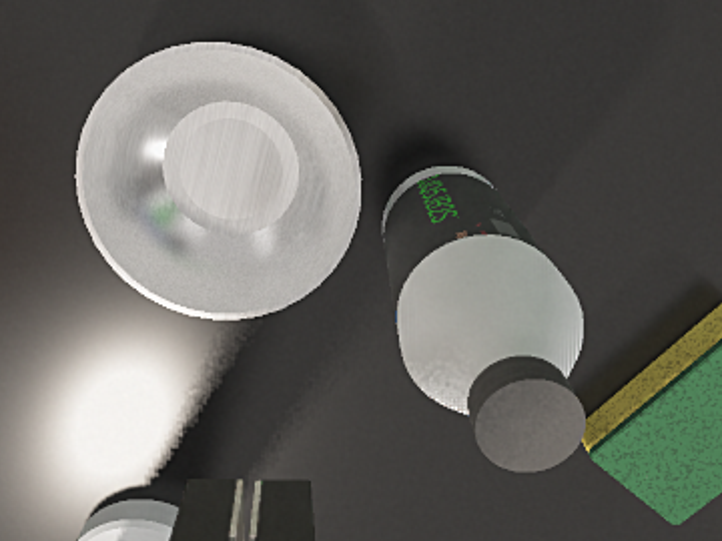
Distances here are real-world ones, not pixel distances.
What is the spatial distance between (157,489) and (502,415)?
0.288 metres

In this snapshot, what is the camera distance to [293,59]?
0.326m

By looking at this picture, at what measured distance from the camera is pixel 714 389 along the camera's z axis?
1.203 feet

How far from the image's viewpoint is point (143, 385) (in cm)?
39.0

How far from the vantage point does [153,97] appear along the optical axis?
312mm

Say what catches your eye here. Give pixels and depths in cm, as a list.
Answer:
- bottle [484, 317]: 21.9 cm
- sponge [704, 413]: 37.2 cm
- bowl [219, 181]: 34.3 cm

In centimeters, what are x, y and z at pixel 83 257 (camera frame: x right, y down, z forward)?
(-14.7, -0.7, 36.1)

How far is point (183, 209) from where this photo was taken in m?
0.347

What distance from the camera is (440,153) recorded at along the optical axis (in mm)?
345

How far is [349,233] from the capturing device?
31.6 cm

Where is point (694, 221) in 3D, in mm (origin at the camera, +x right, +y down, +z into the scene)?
(167, -25, 362)

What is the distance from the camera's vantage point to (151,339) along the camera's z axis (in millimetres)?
379
